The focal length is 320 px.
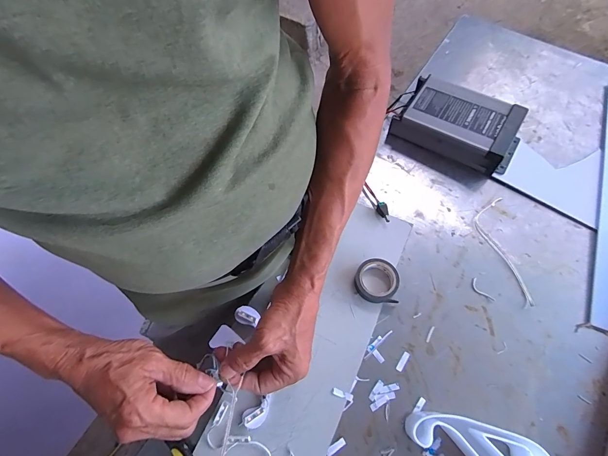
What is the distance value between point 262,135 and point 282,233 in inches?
3.91

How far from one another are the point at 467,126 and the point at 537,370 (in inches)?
13.82

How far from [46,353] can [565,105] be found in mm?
820

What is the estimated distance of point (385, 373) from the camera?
1.330 feet

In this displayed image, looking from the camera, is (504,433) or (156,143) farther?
(504,433)

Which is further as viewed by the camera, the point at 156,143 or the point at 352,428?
the point at 352,428

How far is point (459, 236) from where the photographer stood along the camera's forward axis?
0.481m

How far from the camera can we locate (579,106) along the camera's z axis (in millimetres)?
576

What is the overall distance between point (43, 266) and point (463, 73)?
89.8 centimetres

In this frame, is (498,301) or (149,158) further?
(498,301)

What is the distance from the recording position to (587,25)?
69.03 inches

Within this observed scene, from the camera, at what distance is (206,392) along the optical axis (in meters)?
0.315

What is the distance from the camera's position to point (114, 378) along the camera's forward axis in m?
0.277

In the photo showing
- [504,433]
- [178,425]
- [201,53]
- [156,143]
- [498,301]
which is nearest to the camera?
[201,53]

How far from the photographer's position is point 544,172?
1.722 feet

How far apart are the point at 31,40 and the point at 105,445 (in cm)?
129.9

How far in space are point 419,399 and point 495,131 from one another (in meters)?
0.397

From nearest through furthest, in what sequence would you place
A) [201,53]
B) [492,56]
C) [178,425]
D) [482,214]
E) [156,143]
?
[201,53]
[156,143]
[178,425]
[482,214]
[492,56]

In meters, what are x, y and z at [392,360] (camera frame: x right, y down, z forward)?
(0.113, 0.169, 0.412)

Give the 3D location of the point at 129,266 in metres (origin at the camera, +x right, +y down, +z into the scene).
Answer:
(-0.141, 0.031, 0.260)

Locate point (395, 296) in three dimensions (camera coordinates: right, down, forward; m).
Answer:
(0.124, 0.092, 0.438)

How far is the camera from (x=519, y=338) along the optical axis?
42.1 cm

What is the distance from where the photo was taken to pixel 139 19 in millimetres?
152
